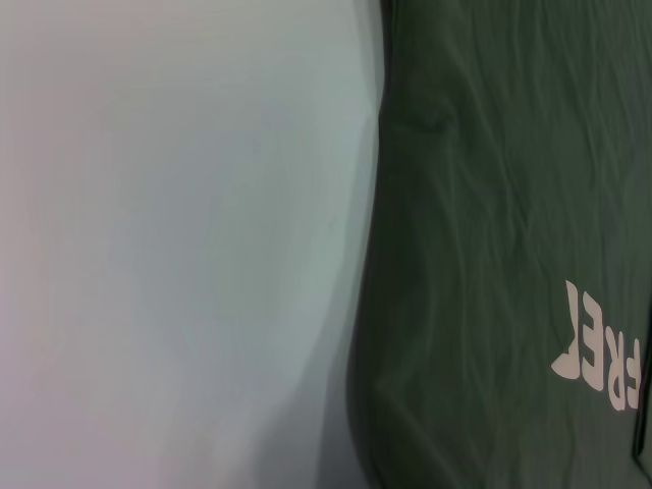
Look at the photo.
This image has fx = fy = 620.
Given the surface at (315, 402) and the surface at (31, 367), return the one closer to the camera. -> surface at (31, 367)
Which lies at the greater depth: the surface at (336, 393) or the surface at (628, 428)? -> surface at (628, 428)
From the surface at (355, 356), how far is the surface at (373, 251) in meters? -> 0.037
